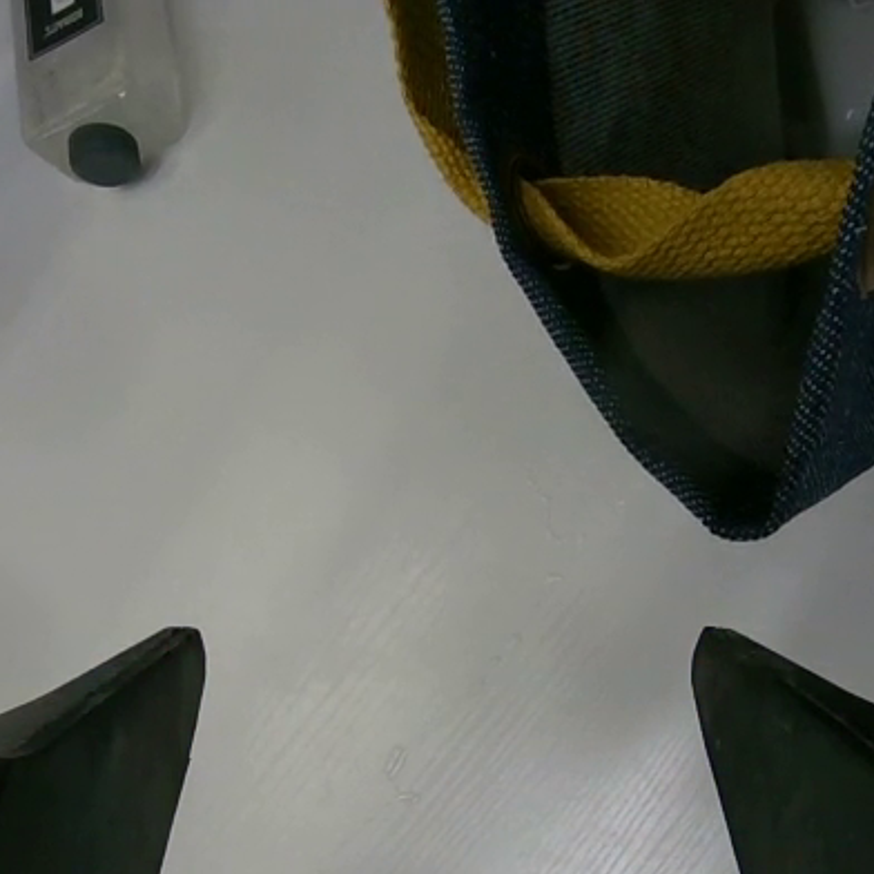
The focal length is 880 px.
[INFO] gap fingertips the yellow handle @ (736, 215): 3 in
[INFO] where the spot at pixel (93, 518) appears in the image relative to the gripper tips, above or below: above
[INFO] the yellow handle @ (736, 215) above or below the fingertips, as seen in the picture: above
